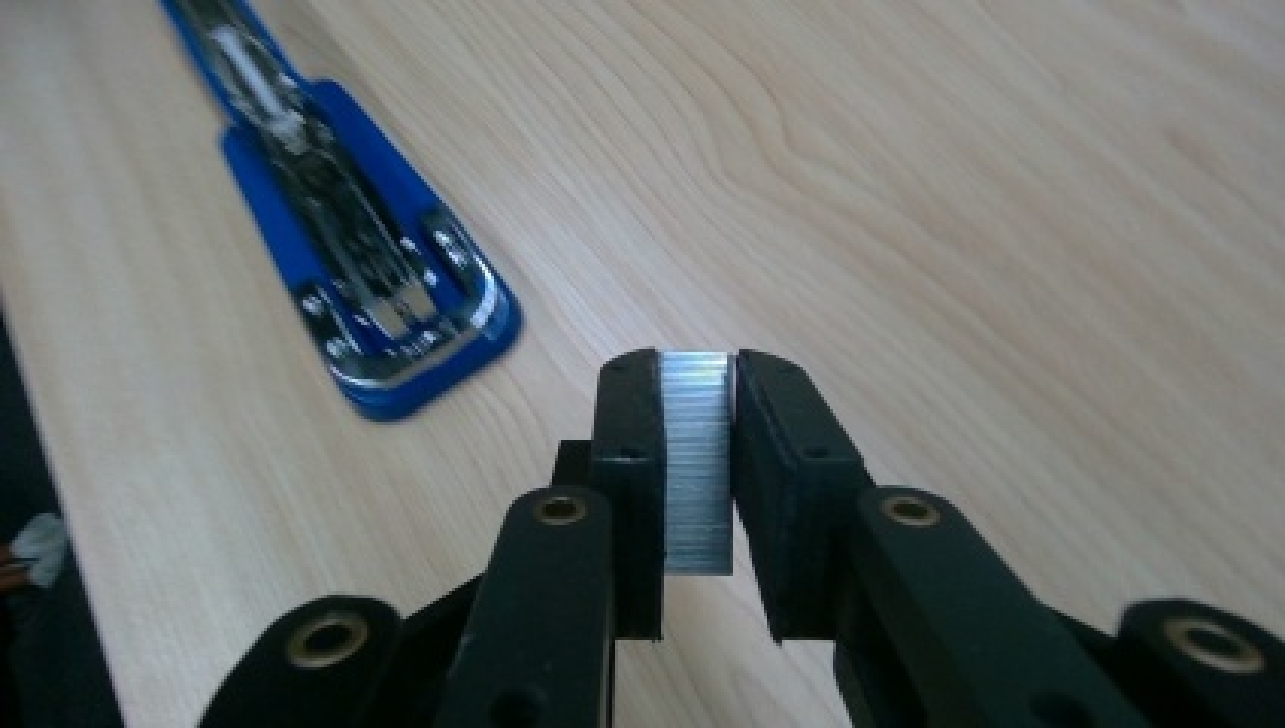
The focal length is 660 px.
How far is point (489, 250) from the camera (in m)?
0.22
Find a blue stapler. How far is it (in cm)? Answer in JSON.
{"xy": [398, 292], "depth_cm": 19.4}
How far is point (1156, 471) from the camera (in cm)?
17.4
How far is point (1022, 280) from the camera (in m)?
0.20
